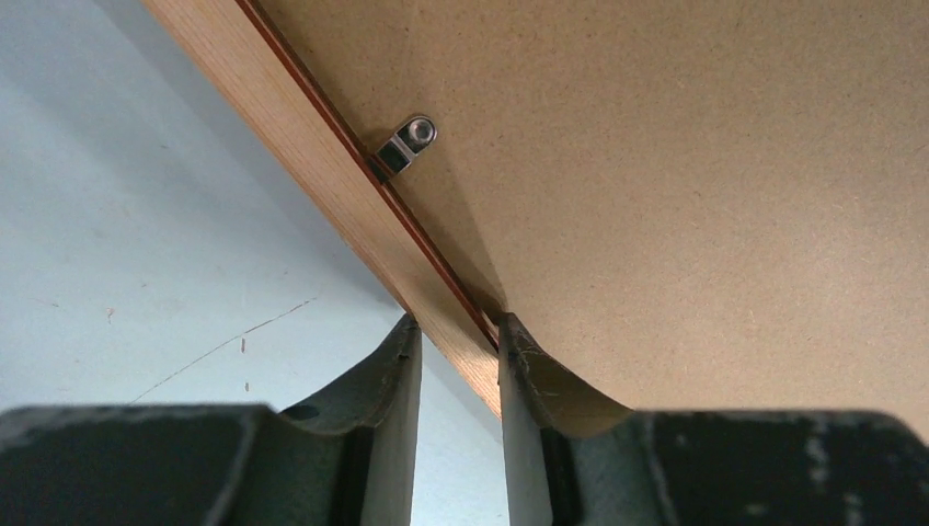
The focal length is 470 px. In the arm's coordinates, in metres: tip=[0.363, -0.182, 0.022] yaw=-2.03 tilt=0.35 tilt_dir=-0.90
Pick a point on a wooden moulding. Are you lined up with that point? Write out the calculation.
Wooden moulding: pixel (233, 44)
Going straight down, the gripper lands at: (462, 323)
Gap right in the image ≈ -0.047 m
Gap up in the image ≈ 0.083 m
Image right, in the arm's axes = (cos(yaw), sin(yaw)) = (cos(-2.03), sin(-2.03)) = (-0.443, -0.896)
Image up, in the arm's axes = (-sin(yaw), cos(yaw)) = (0.896, -0.443)
Move = gap right × image right + gap up × image up = -0.047 × (-0.443, -0.896) + 0.083 × (0.896, -0.443) = (0.095, 0.005) m
Target = tip + move = (0.363, -0.182) + (0.095, 0.005) = (0.458, -0.177) m
Distance to move = √(0.095² + 0.005²) = 0.095 m
Lined up (within 0.02 m)? 0.095 ≥ 0.02, so no
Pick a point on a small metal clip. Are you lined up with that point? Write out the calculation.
Small metal clip: pixel (414, 136)
Going straight down, the gripper lands at: (462, 323)
Gap right in the image ≈ -0.011 m
Gap up in the image ≈ 0.060 m
Image right, in the arm's axes = (cos(yaw), sin(yaw)) = (cos(-2.03), sin(-2.03)) = (-0.443, -0.896)
Image up, in the arm's axes = (-sin(yaw), cos(yaw)) = (0.896, -0.443)
Move = gap right × image right + gap up × image up = -0.011 × (-0.443, -0.896) + 0.060 × (0.896, -0.443) = (0.059, -0.017) m
Target = tip + move = (0.363, -0.182) + (0.059, -0.017) = (0.422, -0.199) m
Distance to move = √(0.059² + (-0.017)²) = 0.061 m
Lined up (within 0.02 m)? 0.061 ≥ 0.02, so no
